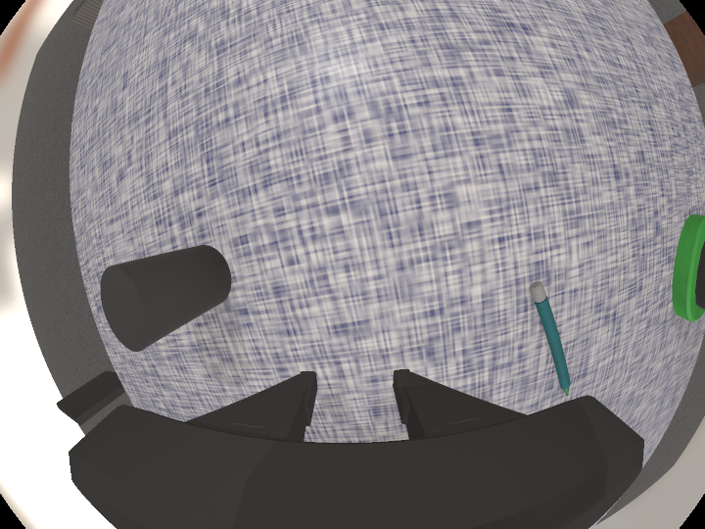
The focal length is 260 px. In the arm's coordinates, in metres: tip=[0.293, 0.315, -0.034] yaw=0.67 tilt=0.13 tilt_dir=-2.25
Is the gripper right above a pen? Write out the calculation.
Pen: at (551, 333)
Where the gripper would land: (361, 348)
Error right in the image: about 0.100 m
Error up in the image: about 0.007 m
Image right, in the arm's axes = (cos(yaw), sin(yaw)) = (cos(0.67), sin(0.67)) = (0.784, 0.621)
Image up, in the arm's axes = (-sin(yaw), cos(yaw)) = (-0.621, 0.784)
Move = error right * image right + error up * image up = 0.100 * (0.784, 0.621) + 0.007 * (-0.621, 0.784) = (0.074, 0.068) m
New position = tip + move = (0.293, 0.315) + (0.074, 0.068) = (0.367, 0.383) m
Length of the move = sqrt(0.074^2 + 0.068^2) = 0.100 m
Lined up (within 0.02 m)? 0.100 >= 0.02, so no
